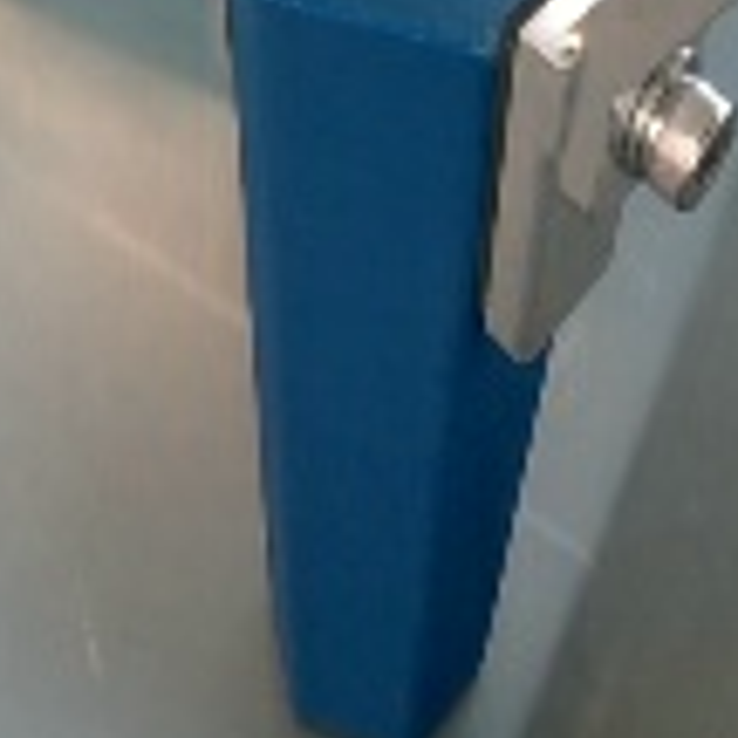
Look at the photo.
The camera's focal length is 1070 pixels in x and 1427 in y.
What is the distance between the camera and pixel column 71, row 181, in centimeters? Approximately 29.5 cm
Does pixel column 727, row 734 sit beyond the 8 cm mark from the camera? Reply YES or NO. YES
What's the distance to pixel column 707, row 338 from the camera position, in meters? Approximately 0.267 m
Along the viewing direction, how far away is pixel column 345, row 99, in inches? Approximately 4.8 in
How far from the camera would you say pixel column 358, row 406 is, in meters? Approximately 0.158 m
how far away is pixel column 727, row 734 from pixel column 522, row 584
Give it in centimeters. Approximately 6.7 cm
